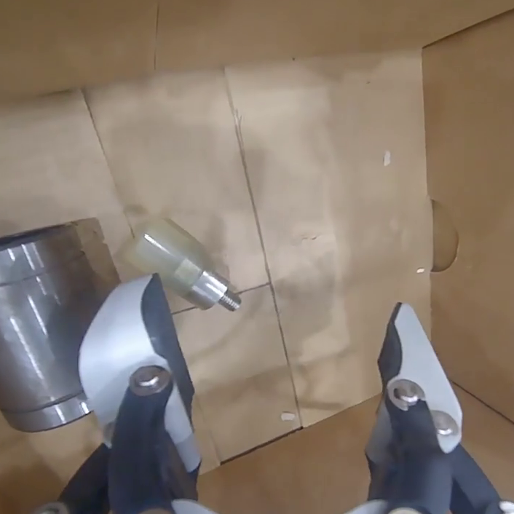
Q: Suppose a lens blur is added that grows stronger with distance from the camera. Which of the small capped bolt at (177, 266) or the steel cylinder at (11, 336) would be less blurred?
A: the steel cylinder
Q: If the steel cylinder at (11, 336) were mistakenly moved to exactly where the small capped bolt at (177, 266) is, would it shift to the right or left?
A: right
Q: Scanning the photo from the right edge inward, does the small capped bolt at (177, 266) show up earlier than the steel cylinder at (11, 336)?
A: yes
